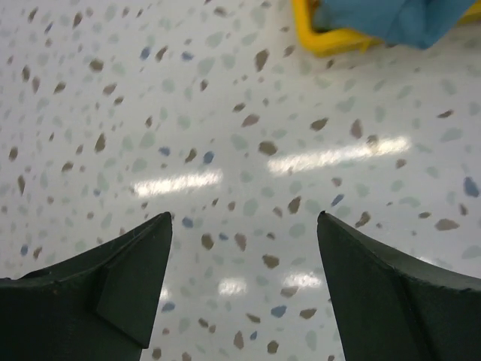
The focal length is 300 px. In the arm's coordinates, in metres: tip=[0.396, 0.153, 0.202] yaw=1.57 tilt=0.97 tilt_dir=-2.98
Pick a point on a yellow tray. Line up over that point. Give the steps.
Yellow tray: at (334, 41)
Going straight down, the gripper lands at: (283, 213)
Error right in the image ≈ 0.056 m
Error up in the image ≈ 0.154 m
Image right, in the arm's axes = (cos(yaw), sin(yaw)) = (cos(1.57), sin(1.57)) = (0.001, 1.000)
Image up, in the arm's axes = (-sin(yaw), cos(yaw)) = (-1.000, 0.001)
Move = error right * image right + error up * image up = 0.056 * (0.001, 1.000) + 0.154 * (-1.000, 0.001) = (-0.154, 0.056) m
New position = tip + move = (0.396, 0.153) + (-0.154, 0.056) = (0.242, 0.209) m
Distance to move = sqrt((-0.154)^2 + 0.056^2) = 0.164 m
Lined up before moving (within 0.02 m)? 0.164 >= 0.02, so no
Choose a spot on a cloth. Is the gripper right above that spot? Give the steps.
Cloth: at (415, 22)
Going straight down, the gripper lands at: (283, 213)
Error right in the image ≈ 0.113 m
Error up in the image ≈ 0.148 m
Image right, in the arm's axes = (cos(yaw), sin(yaw)) = (cos(1.57), sin(1.57)) = (0.001, 1.000)
Image up, in the arm's axes = (-sin(yaw), cos(yaw)) = (-1.000, 0.001)
Move = error right * image right + error up * image up = 0.113 * (0.001, 1.000) + 0.148 * (-1.000, 0.001) = (-0.148, 0.113) m
New position = tip + move = (0.396, 0.153) + (-0.148, 0.113) = (0.248, 0.266) m
Distance to move = sqrt((-0.148)^2 + 0.113^2) = 0.186 m
Lined up (within 0.02 m)? 0.186 >= 0.02, so no
